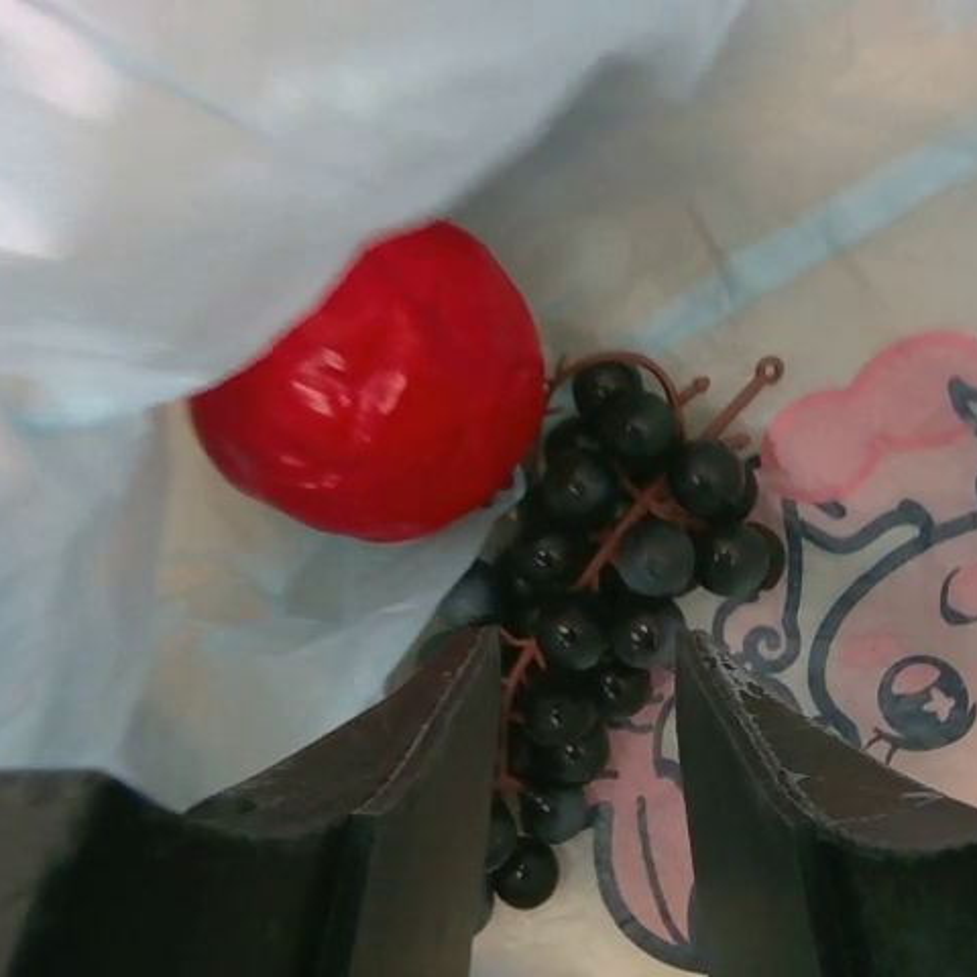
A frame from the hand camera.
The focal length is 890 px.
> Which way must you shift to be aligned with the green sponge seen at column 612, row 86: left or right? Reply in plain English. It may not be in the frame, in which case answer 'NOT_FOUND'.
NOT_FOUND
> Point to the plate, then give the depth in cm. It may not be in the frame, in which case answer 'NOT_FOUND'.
NOT_FOUND
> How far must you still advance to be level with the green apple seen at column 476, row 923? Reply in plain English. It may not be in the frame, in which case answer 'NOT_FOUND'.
NOT_FOUND
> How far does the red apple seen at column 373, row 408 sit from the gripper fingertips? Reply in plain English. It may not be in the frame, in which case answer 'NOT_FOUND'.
It's 5.5 centimeters.
